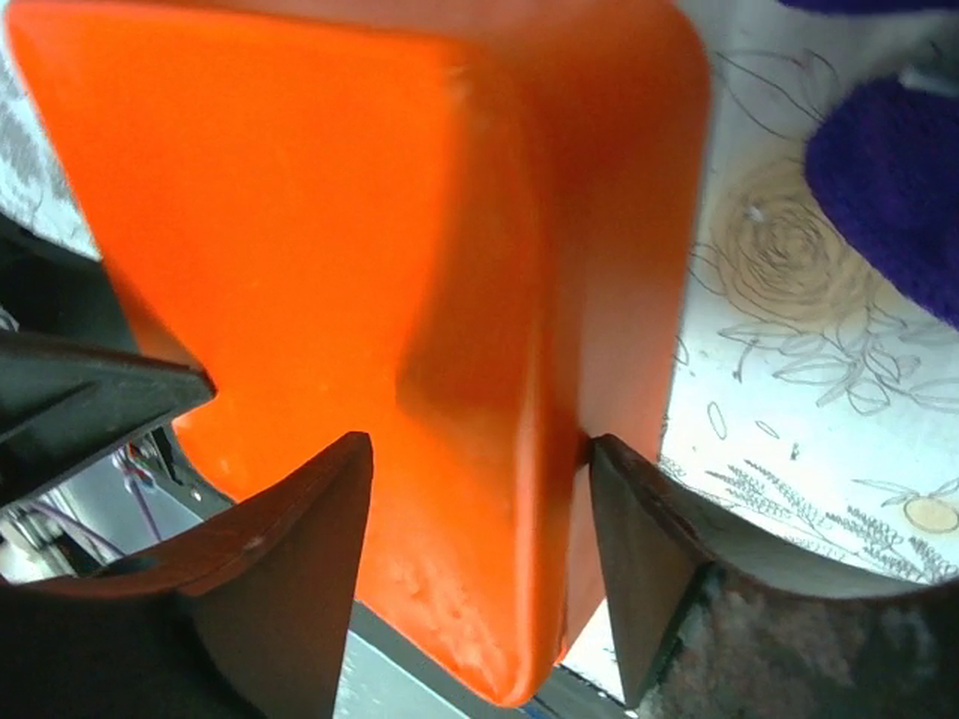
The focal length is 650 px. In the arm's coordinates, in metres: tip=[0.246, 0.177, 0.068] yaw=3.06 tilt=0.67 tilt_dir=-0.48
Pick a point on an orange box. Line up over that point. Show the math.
Orange box: pixel (385, 176)
Spot straight below the gripper: (479, 446)
Error right in the picture ≈ -0.016 m
Error up in the picture ≈ 0.061 m
Picture right, in the arm's axes = (cos(yaw), sin(yaw)) = (cos(3.06), sin(3.06)) = (-0.997, 0.082)
Picture up, in the arm's axes = (-sin(yaw), cos(yaw)) = (-0.082, -0.997)
Move = error right × picture right + error up × picture up = -0.016 × (-0.997, 0.082) + 0.061 × (-0.082, -0.997) = (0.011, -0.062) m
Target = tip + move = (0.246, 0.177) + (0.011, -0.062) = (0.257, 0.115) m
Distance to move = √(0.011² + (-0.062)²) = 0.063 m
Lined up before moving (within 0.02 m)? 0.063 ≥ 0.02, so no
